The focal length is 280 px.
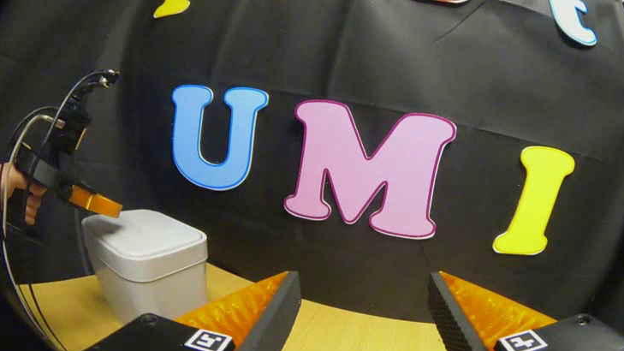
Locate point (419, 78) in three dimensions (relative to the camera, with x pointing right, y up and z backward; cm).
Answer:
(22.1, 23.1, -50.5)

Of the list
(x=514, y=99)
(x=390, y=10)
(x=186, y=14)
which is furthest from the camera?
(x=186, y=14)

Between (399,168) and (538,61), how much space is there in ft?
1.51

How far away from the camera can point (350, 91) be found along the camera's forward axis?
554mm

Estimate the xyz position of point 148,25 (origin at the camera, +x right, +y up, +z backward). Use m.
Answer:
(-0.631, 0.587, -0.718)

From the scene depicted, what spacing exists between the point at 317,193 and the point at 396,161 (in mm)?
190

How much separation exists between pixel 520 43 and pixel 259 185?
0.75 meters

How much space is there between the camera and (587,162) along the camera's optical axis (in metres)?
0.39

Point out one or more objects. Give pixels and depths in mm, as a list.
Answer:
- bin (146, 263): 343 mm

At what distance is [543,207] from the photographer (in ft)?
1.44

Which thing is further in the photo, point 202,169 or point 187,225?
point 202,169

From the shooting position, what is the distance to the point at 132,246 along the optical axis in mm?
351

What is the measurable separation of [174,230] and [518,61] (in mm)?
834

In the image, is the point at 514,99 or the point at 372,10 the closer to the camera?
the point at 514,99

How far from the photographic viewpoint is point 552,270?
443 millimetres

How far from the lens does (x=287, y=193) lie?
642 mm

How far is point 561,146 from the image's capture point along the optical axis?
41.1 cm

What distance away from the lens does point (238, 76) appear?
645mm
